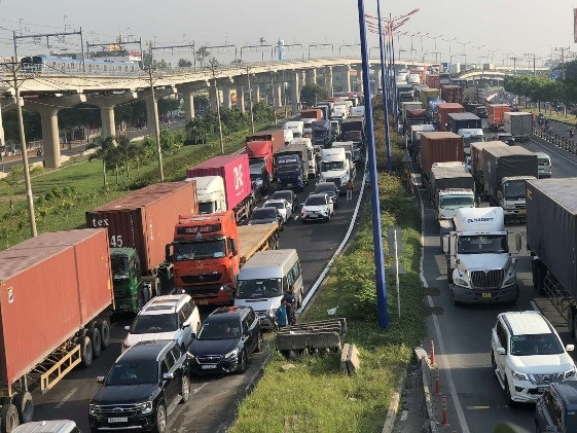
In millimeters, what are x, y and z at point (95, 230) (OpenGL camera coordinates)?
(-5352, -399, -25943)

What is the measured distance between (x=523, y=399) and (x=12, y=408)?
993 centimetres

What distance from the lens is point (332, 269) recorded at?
110 feet

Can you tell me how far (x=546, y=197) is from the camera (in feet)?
87.4

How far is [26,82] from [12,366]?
51132 millimetres

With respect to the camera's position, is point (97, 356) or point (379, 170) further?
point (379, 170)

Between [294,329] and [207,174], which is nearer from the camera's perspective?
[294,329]

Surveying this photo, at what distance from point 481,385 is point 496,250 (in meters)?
8.41

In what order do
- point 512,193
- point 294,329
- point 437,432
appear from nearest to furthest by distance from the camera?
1. point 437,432
2. point 294,329
3. point 512,193

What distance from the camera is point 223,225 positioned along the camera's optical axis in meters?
29.7

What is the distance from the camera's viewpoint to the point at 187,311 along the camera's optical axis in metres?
24.8

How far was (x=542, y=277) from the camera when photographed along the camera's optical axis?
92.7 ft

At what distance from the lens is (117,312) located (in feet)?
93.8

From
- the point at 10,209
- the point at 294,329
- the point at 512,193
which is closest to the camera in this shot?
the point at 294,329

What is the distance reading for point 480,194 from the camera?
50.3 meters

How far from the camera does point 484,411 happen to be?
60.3ft

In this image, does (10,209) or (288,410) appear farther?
(10,209)

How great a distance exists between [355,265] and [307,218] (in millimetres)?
14053

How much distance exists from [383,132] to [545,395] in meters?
59.6

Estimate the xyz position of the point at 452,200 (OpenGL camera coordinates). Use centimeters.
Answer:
(703, 71, -4025)

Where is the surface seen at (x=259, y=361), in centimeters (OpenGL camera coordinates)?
(-71, -359, -2321)

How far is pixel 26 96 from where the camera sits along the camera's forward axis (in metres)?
72.8

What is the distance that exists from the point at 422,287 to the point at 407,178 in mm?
24624
